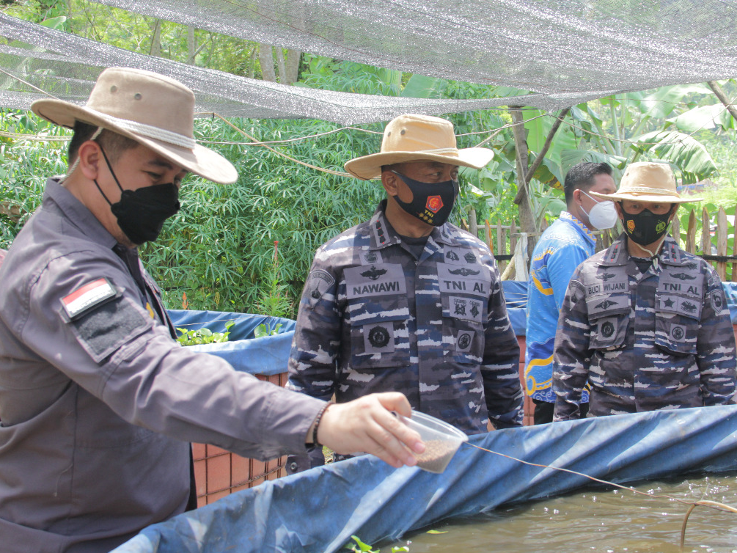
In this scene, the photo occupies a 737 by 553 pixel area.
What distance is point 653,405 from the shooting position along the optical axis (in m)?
3.00

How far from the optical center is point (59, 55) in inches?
173

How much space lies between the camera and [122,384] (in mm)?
1292

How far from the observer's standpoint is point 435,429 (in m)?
1.48

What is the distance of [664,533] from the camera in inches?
78.6

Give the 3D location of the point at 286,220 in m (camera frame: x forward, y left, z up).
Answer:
(8.17, 0.92, 0.63)

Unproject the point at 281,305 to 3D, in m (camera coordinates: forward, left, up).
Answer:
(7.31, 0.86, -0.29)

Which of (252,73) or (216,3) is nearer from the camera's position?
(216,3)

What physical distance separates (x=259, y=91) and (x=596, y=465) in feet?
10.6

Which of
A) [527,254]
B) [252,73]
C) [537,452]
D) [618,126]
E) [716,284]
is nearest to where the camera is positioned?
[537,452]

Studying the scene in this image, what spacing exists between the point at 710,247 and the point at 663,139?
7.32ft

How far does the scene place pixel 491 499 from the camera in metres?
2.24

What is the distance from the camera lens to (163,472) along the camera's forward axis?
1.64m

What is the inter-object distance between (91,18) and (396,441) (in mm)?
17832

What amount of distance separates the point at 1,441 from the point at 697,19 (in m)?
3.08

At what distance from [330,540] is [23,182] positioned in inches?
306

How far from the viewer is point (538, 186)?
49.6ft

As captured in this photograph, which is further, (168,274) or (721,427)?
(168,274)

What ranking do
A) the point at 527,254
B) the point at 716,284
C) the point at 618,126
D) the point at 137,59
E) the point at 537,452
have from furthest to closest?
1. the point at 618,126
2. the point at 527,254
3. the point at 137,59
4. the point at 716,284
5. the point at 537,452

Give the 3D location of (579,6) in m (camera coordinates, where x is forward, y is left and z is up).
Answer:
(3.12, -0.92, 1.18)

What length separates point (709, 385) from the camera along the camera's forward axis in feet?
10.0

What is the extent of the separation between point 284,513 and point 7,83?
4.34 m

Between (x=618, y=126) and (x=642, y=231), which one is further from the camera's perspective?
(x=618, y=126)
